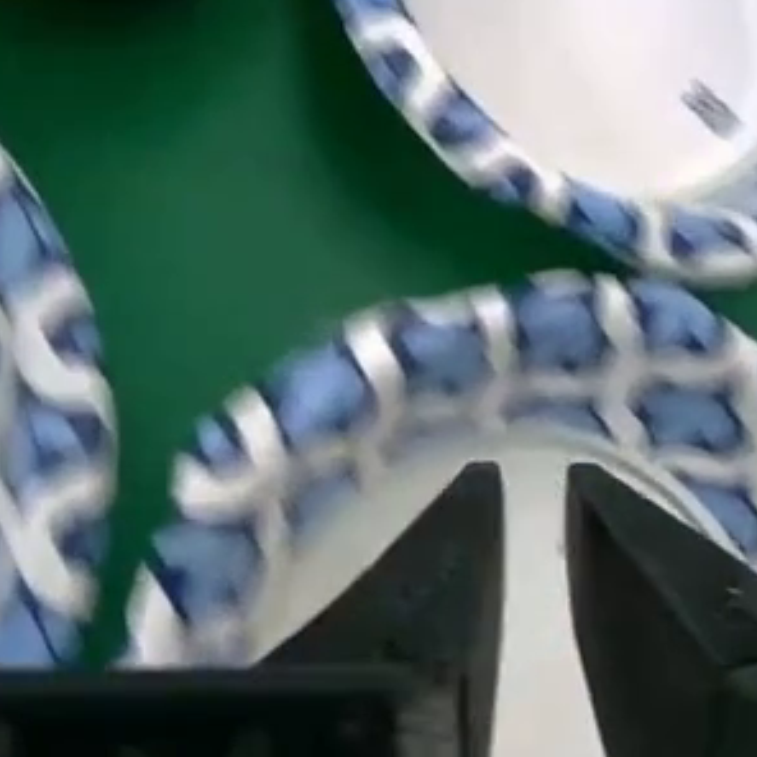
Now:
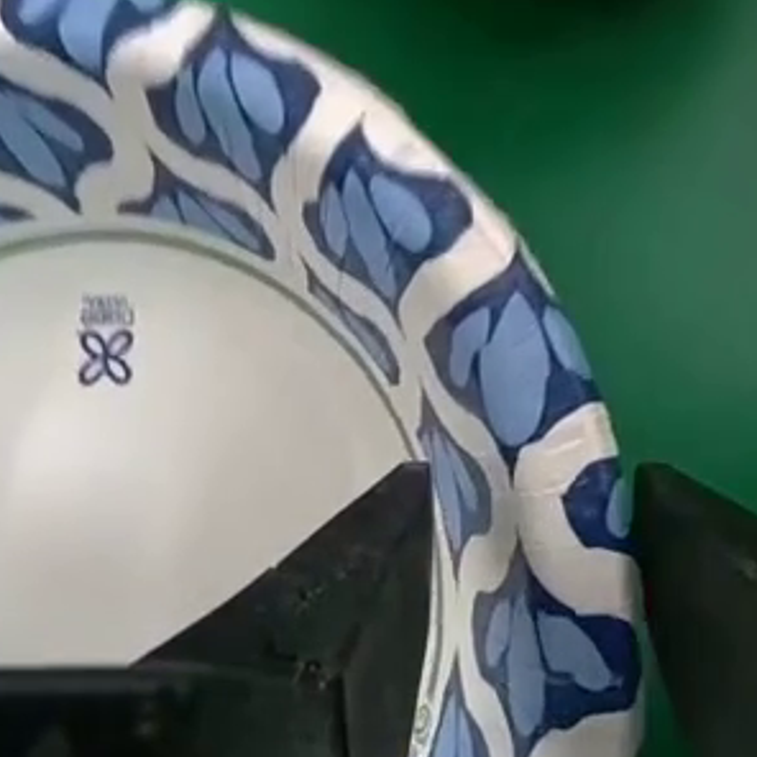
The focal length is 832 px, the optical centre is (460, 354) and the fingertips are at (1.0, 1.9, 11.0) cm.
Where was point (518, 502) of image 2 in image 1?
[18, 347]
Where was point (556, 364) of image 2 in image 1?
[52, 249]
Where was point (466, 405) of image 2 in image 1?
out of view
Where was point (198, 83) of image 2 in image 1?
out of view
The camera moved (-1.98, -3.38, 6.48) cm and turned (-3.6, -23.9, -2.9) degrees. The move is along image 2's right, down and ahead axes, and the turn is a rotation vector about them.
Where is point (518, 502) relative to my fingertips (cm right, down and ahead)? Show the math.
Match in image 1: (18, 347)
Lens distortion: small
Without the rotation = (18, 347) rotated by (3.6, 23.9, 2.9) degrees = (402, 286)
Disparity in y = 286 - 502 = -216 px
Pixels from centre = 286 - 354 = -68 px
Depth = (focal length × move down - pixels from centre × move ahead) / disparity = (832 × (-3.38) - (-68) × 6.48) / (-216) = (-2812.16 - (-440.64)) / (-216) = -2371.52 / (-216) = 11.0 cm
Right of the camera = (x - centre x) × depth / focal length = (518 - 460) × 11.0 / 832 = 0.8 cm
Down from the camera = (y - centre y) × depth / focal length = (502 - 354) × 11.0 / 832 = 2.0 cm
Offset = (right, down, depth) - fingertips = (0.8, 2.0, 11.0) - (1.0, 1.9, 11.0) = (-0.2, 0.1, 0.0) cm
Between the fingers? yes
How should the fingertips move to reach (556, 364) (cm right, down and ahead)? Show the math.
Match in image 1: (52, 249)
Lens distortion: small
Without the rotation = (52, 249) rotated by (3.6, 23.9, 2.9) degrees = (432, 198)
Disparity in y = 198 - 364 = -166 px
Pixels from centre = 198 - 354 = -156 px
Depth = (focal length × move down - pixels from centre × move ahead) / disparity = (832 × (-3.38) - (-156) × 6.48) / (-166) = (-2812.16 - (-1010.88)) / (-166) = -1801.28 / (-166) = 10.9 cm
Right of the camera = (x - centre x) × depth / focal length = (556 - 460) × 10.9 / 832 = 1.3 cm
Down from the camera = (y - centre y) × depth / focal length = (364 - 354) × 10.9 / 832 = 0.1 cm
Offset = (right, down, depth) - fingertips = (1.3, 0.1, 10.9) - (1.0, 1.9, 11.0) = (0.3, -1.8, -0.1) cm
Between the fingers? maybe
